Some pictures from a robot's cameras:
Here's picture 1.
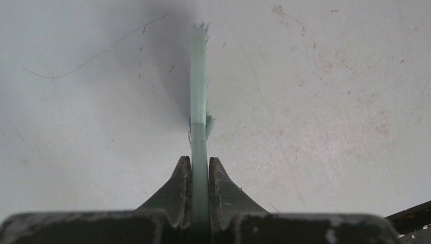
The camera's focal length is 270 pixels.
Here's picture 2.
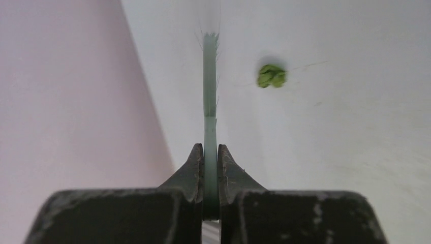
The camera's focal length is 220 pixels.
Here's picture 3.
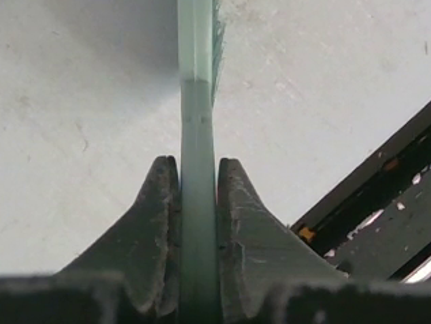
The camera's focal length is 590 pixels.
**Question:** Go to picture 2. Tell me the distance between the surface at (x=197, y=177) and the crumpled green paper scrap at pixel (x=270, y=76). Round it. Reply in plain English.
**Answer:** The Euclidean distance from the surface at (x=197, y=177) to the crumpled green paper scrap at pixel (x=270, y=76) measures 25 cm.

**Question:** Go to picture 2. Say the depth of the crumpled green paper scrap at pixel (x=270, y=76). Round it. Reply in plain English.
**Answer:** From the lens, the crumpled green paper scrap at pixel (x=270, y=76) is about 31 cm away.

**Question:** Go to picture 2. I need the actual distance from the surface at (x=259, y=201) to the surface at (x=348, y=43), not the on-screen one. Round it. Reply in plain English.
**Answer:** The 3D distance between the surface at (x=259, y=201) and the surface at (x=348, y=43) comes to 27 cm.

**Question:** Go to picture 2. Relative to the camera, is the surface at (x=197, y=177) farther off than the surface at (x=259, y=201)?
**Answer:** yes

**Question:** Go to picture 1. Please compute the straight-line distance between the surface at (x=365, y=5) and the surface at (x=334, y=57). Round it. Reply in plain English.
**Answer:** The actual distance between the surface at (x=365, y=5) and the surface at (x=334, y=57) is close to 6 cm.

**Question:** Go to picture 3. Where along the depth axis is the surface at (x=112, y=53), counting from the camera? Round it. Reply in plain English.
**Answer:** Relative to the camera, the surface at (x=112, y=53) sits at a depth of 27 cm.

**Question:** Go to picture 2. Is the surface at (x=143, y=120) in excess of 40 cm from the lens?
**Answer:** yes

